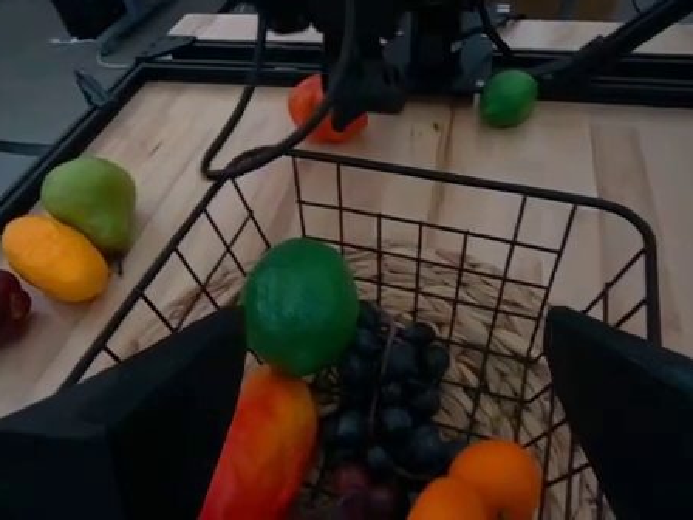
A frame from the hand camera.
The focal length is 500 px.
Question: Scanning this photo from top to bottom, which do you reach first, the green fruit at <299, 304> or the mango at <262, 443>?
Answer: The green fruit.

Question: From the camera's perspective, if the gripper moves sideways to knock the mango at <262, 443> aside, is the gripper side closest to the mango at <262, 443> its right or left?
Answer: Left.

